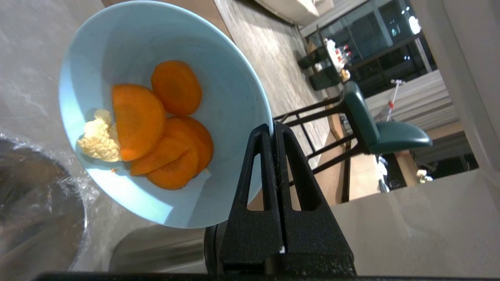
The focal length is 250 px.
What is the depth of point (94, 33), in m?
0.123
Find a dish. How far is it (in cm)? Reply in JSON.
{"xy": [117, 43], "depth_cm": 13.5}
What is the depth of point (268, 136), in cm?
11.7
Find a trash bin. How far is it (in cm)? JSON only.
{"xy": [31, 211], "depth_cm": 33.2}
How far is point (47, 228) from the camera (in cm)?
33.0
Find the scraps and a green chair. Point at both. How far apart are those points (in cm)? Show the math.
Scraps: at (156, 125), depth: about 14.9 cm
Green chair: at (383, 133), depth: about 142.2 cm
Offset in the image plane: about 79.5 cm
Depth offset = 142.2 - 14.9 = 127.3 cm
Straight-line distance = sqrt(offset in the image plane^2 + depth offset^2) = sqrt(79.5^2 + 127.3^2) = 150.1 cm
